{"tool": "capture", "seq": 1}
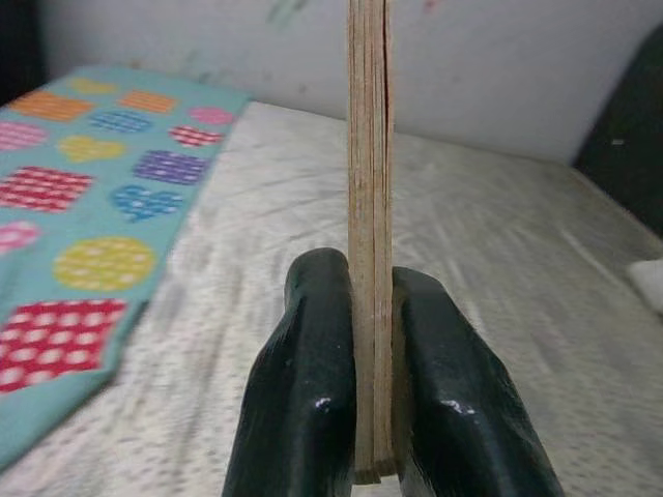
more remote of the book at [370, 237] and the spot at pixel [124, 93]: the spot at pixel [124, 93]
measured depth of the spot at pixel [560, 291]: 83.6 centimeters
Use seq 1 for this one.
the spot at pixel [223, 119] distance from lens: 116.5 centimeters
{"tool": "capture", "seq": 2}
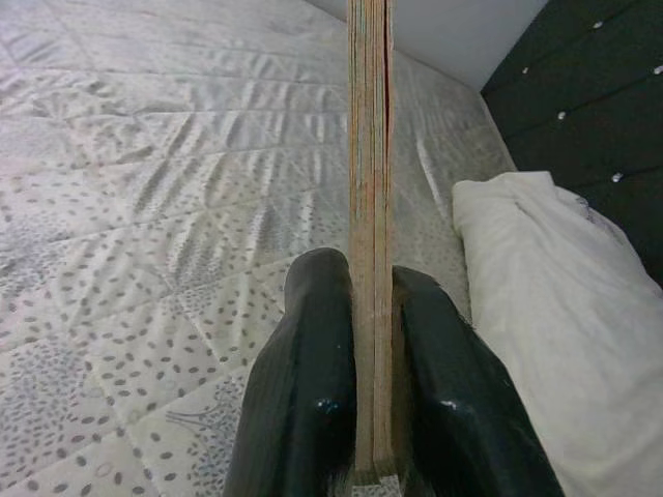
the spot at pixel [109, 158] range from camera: 51.2 centimeters
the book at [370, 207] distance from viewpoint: 8.6 centimeters
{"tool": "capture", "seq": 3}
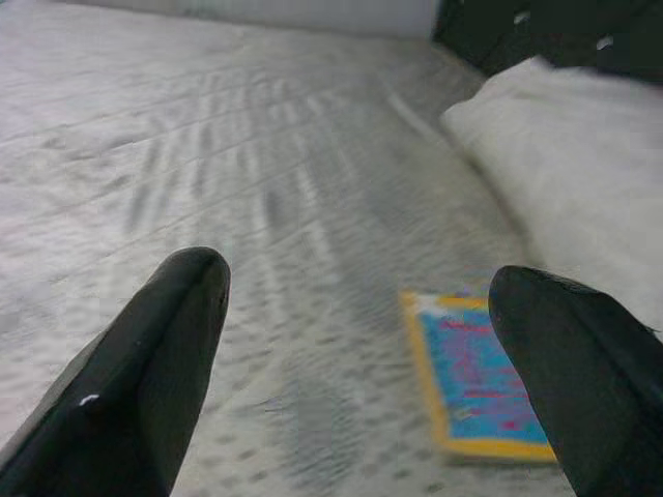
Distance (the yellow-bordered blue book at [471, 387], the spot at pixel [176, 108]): 62.3 centimeters
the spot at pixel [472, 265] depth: 48.6 centimeters
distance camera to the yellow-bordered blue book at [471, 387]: 34.0 centimeters
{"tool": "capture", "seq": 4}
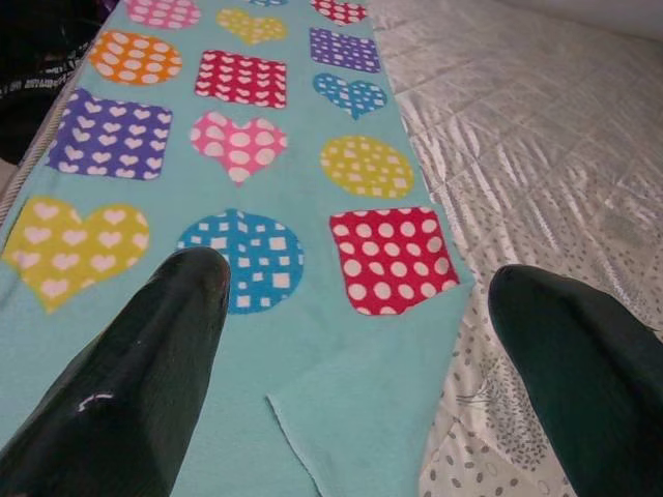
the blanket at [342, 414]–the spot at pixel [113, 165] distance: 35.9 centimeters
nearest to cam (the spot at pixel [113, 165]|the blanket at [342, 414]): the blanket at [342, 414]
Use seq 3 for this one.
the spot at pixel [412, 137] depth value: 76.5 centimeters
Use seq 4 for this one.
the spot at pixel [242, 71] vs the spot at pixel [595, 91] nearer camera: the spot at pixel [242, 71]
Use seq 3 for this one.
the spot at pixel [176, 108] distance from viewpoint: 69.9 centimeters
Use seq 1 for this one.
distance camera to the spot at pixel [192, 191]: 83.6 centimeters
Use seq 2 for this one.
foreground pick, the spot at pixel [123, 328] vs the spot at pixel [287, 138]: the spot at pixel [123, 328]
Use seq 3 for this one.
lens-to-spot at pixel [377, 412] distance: 31.7 centimeters
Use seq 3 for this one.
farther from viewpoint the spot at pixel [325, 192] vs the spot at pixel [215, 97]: the spot at pixel [215, 97]
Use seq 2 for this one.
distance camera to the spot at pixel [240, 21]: 93.7 centimeters
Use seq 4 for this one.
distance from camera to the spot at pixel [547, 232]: 58.1 centimeters
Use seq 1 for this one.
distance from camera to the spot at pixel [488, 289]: 77.5 centimeters
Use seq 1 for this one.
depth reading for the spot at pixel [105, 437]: 41.9 centimeters
